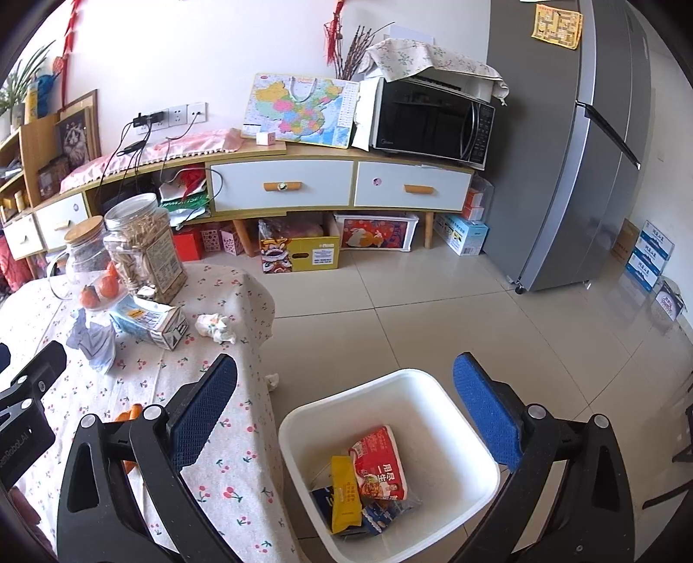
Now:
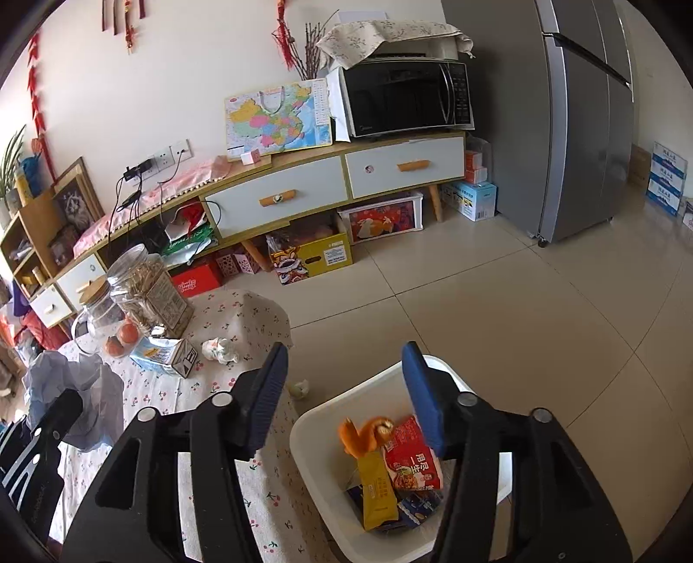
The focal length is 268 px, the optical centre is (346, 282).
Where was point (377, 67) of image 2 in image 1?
[416, 88]
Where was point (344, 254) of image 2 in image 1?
[331, 257]
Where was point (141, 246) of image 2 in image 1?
[150, 196]
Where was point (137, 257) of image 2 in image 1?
[145, 207]
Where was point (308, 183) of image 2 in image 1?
[316, 180]
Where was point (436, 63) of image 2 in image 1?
[469, 100]
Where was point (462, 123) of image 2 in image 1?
[475, 162]
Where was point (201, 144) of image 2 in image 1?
[217, 112]
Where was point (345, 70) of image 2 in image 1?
[386, 82]
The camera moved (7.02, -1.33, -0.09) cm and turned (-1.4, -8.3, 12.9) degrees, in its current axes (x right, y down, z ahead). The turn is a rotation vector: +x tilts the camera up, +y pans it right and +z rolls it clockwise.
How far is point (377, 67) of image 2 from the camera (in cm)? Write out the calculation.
Match in image 1: (416, 88)
Lens distortion: too large to triangulate
Depth: about 61.1 cm
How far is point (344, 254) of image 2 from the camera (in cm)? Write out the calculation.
Match in image 1: (331, 257)
Lens distortion: small
Corrected for the turn = (331, 257) rotated by (1.4, 8.3, -12.9) degrees = (364, 250)
Shift in x = 364 - 344 = 20 px
Pixels from centre = 364 - 346 = 18 px
Depth = (focal length * move right - pixels from centre * move ahead) / shift = (268 * 7.02 - 18 * (-0.09)) / 20 = (1881.36 - (-1.62)) / 20 = 1882.98 / 20 = 94.1 cm
